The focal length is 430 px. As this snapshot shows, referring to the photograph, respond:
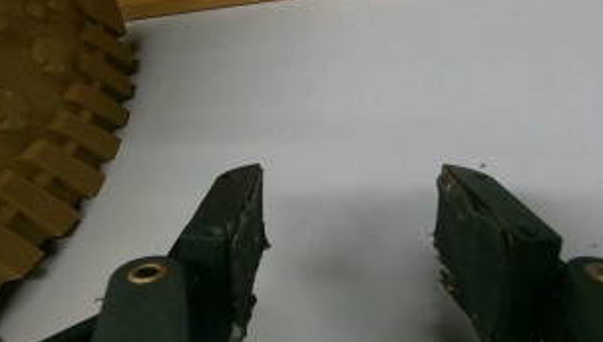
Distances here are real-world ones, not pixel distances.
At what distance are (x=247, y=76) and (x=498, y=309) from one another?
14.1cm

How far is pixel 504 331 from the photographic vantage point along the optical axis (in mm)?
69

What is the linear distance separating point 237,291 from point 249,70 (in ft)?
0.419

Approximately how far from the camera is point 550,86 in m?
0.132

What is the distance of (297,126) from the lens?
15.8 centimetres

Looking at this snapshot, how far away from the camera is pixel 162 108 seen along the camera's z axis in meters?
0.190

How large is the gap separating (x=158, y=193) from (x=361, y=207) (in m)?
0.077

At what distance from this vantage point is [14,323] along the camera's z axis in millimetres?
148

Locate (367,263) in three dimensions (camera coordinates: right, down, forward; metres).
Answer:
(0.018, 0.026, 0.119)

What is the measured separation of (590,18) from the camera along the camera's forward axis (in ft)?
0.464

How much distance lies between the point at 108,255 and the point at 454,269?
118mm

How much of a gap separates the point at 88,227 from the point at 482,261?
0.465ft

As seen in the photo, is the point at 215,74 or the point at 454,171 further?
the point at 215,74

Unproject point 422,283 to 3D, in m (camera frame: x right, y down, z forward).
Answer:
(0.032, 0.029, 0.111)

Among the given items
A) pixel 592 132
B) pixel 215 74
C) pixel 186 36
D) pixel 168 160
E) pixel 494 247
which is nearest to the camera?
pixel 494 247

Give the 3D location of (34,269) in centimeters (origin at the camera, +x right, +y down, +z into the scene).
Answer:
(-9.7, 3.6, 15.9)

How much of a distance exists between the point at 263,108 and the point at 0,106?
0.085 meters

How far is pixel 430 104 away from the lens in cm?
14.3

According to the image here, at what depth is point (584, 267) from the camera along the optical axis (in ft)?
0.212

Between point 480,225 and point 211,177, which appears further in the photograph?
point 211,177

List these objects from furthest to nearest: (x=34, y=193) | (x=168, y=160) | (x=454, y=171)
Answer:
(x=168, y=160), (x=34, y=193), (x=454, y=171)

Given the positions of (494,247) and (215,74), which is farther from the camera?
(215,74)

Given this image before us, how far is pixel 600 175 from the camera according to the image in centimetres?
11.1
